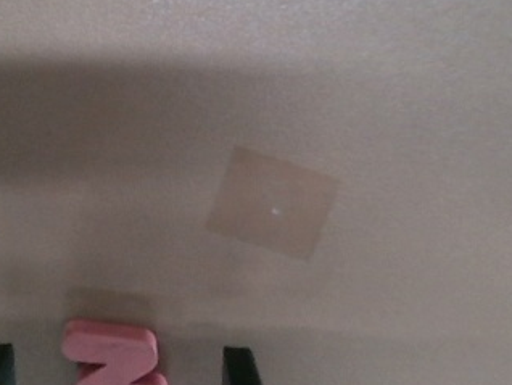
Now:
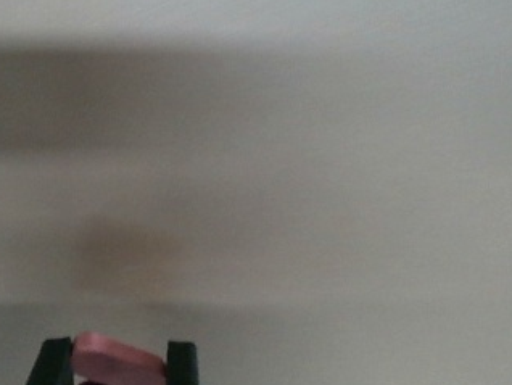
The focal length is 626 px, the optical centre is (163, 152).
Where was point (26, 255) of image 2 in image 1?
[158, 191]
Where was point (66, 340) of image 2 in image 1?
on the gripper
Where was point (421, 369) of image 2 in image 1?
out of view
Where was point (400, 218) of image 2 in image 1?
out of view
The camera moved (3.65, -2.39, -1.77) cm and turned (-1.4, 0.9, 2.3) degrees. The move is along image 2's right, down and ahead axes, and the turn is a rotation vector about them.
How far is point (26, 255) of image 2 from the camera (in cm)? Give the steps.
Match in image 1: (158, 191)
Lens distortion: small
Without the rotation = (158, 191) rotated by (1.4, -0.9, -2.3) degrees = (149, 176)
Shift in x = 149 - 26 = 123 px
Pixels from centre = 149 - 163 = -14 px
Depth = (focal length * move right - pixels from centre * move ahead) / shift = (626 * 3.65 - (-14) * (-1.77)) / 123 = (2284.9 - 24.78) / 123 = 2260.12 / 123 = 18.4 cm
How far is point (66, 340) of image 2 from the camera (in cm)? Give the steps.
Match in image 1: it moves with the camera, so can't triangulate
Estimated depth ~ 15.6 cm
